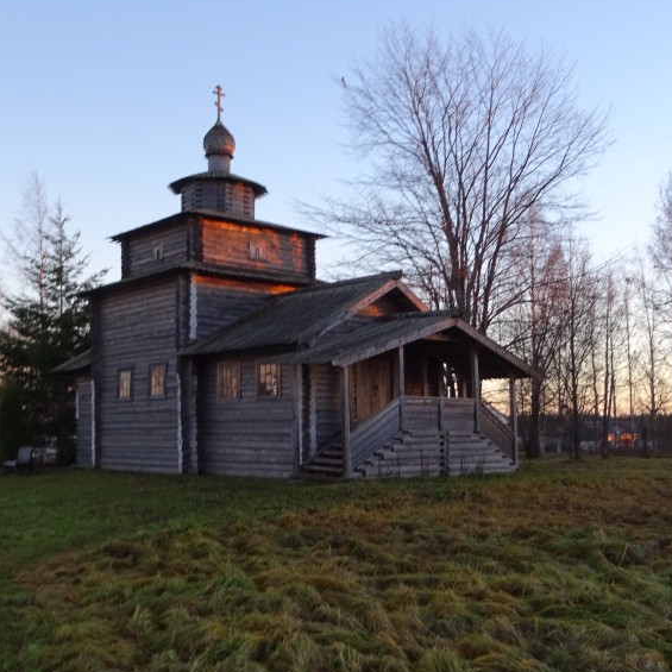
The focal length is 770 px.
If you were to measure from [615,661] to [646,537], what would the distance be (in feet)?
16.6

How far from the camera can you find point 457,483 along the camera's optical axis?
1694cm

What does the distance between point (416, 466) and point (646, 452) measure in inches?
739

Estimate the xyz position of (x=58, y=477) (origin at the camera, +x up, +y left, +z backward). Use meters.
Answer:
(-4.40, 8.60, -23.63)

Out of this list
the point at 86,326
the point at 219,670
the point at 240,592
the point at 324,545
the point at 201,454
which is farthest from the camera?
the point at 86,326

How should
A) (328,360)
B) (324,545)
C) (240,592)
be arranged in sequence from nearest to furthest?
(240,592) → (324,545) → (328,360)

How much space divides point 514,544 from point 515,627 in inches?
134

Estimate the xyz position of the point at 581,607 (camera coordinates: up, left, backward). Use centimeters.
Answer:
(-251, -227, -695)

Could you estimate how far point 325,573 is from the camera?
833cm

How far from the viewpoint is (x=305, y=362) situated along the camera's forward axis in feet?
57.2

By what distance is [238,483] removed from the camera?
18700 millimetres

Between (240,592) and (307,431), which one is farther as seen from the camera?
(307,431)

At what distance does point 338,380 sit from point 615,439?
29137 mm

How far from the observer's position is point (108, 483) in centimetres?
2062

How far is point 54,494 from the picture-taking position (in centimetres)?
1817

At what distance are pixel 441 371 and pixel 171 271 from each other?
8.59m

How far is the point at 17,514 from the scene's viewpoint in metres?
14.7

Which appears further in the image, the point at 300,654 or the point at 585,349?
the point at 585,349

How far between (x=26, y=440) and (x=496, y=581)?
88.8 ft

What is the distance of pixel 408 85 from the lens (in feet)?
90.6

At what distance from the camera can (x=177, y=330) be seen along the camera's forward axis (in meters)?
22.9

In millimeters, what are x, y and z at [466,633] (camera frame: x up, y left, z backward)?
(-2497, -1099, -6301)

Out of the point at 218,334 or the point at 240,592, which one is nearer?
the point at 240,592
